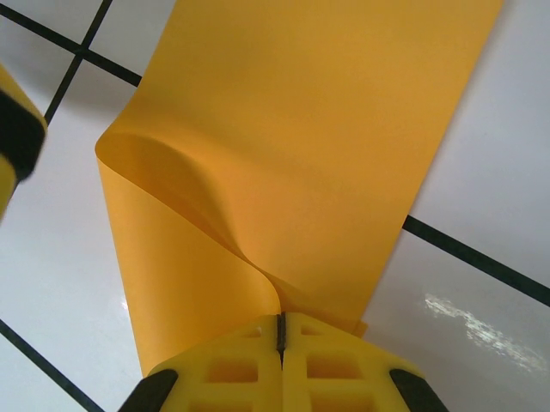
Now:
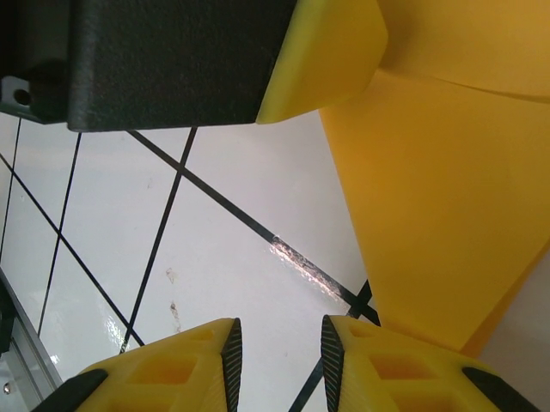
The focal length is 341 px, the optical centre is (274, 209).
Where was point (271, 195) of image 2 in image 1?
[71, 335]
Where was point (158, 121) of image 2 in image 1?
moved
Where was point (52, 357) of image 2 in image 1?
out of view
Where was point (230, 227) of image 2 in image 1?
[18, 368]
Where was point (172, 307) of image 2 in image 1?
out of view
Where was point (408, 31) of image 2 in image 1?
[212, 196]
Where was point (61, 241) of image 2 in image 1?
out of view
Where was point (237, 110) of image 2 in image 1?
moved
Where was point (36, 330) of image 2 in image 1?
out of view
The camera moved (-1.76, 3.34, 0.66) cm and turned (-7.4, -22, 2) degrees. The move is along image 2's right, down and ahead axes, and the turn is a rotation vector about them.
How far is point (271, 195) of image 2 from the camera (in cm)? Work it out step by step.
In image 1: (71, 335)
Lens distortion: small
Without the rotation = (71, 335) rotated by (7.4, 22, -2) degrees = (228, 278)
Shift in y = 278 - 195 = 83 px
Pixels from centre = 278 - 209 = 69 px
Depth = (focal length * move down - pixels from centre * move ahead) / shift = (341 * 3.34 - 69 * 0.66) / 83 = (1138.94 - 45.54) / 83 = 1093.4 / 83 = 13.2 cm
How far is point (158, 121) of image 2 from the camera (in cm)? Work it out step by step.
In image 1: it moved, so can't triangulate
Estimated depth: about 6.2 cm
